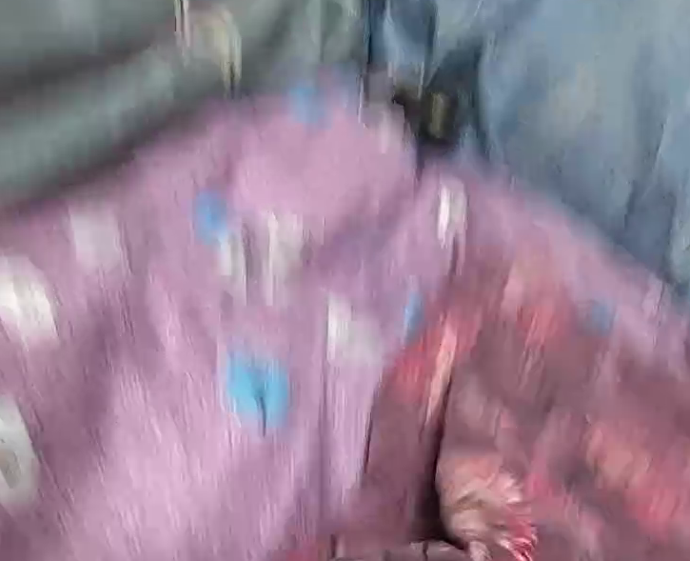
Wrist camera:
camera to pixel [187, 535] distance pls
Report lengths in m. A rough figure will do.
Around 0.12 m.
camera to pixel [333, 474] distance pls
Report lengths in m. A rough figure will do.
Around 0.15 m.
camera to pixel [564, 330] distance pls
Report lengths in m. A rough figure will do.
Around 0.26 m.
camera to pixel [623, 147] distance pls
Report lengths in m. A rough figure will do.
Around 0.37 m.
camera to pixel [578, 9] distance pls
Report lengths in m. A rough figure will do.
Around 0.37 m.
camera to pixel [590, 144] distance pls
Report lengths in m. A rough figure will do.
Around 0.38 m.
